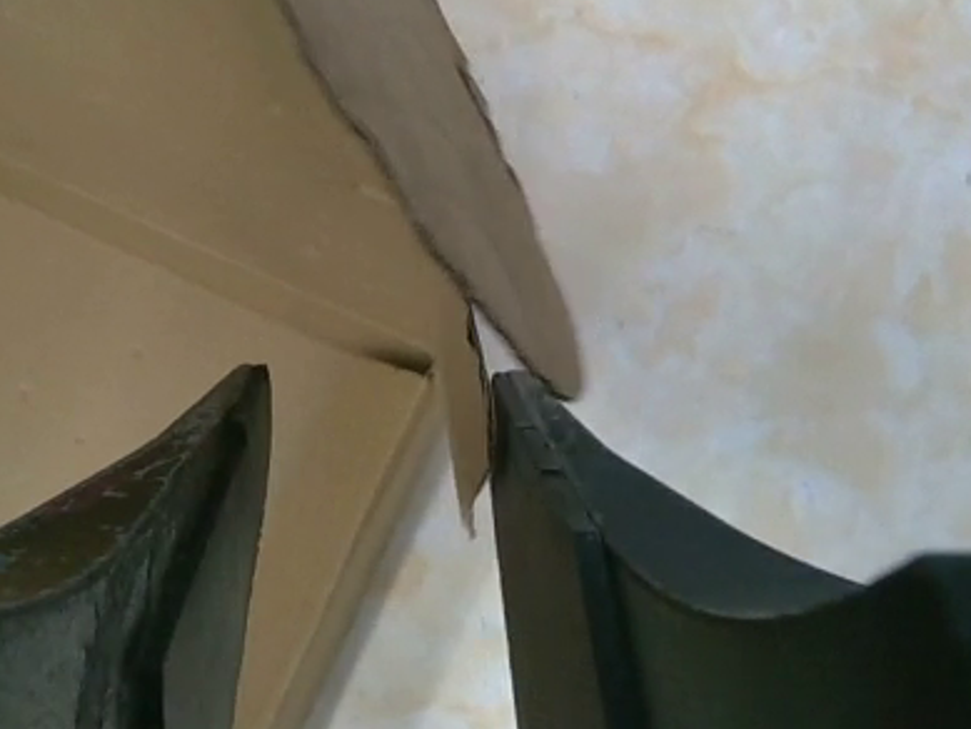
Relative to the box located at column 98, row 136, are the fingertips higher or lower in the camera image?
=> lower
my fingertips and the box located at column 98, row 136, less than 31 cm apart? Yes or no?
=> yes
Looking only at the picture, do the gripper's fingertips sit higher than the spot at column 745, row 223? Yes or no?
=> no
